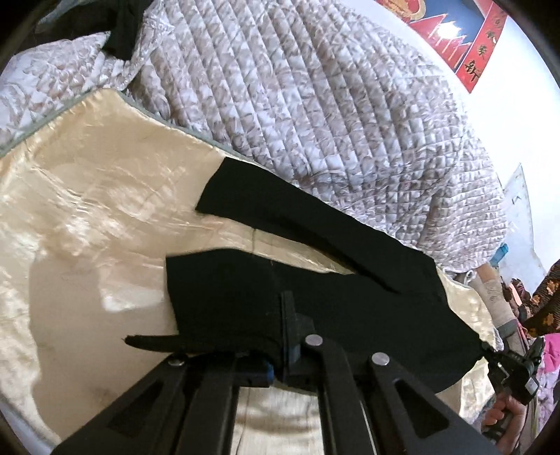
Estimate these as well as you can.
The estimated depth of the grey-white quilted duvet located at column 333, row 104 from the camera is 14.6 inches.
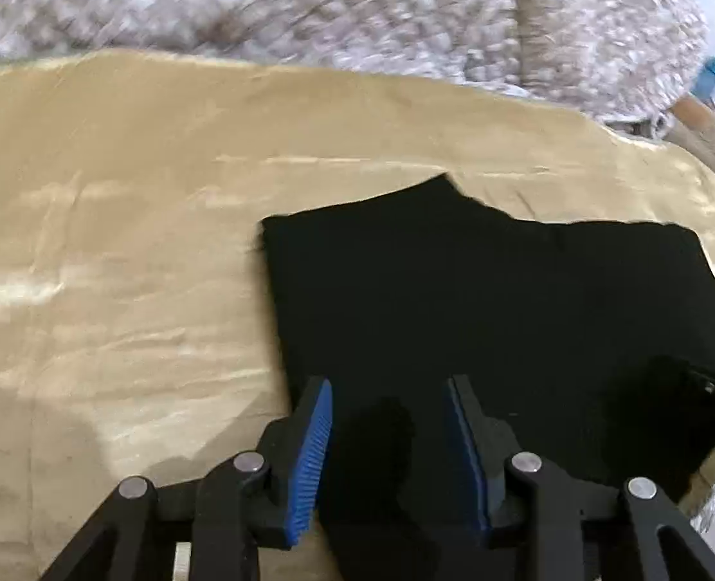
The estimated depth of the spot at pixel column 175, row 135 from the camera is 8.7 inches.
